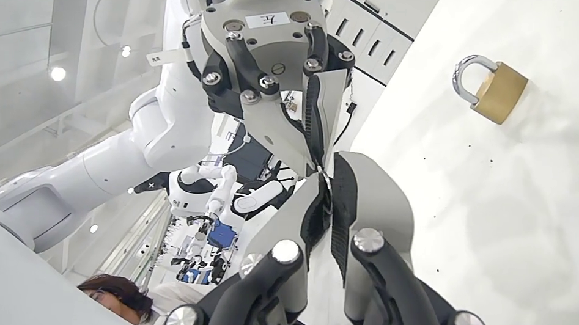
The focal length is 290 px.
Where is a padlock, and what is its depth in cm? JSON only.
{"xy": [499, 93], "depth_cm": 24.7}
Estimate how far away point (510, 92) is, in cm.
24.6
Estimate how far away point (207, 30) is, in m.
0.162
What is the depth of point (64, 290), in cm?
36.5
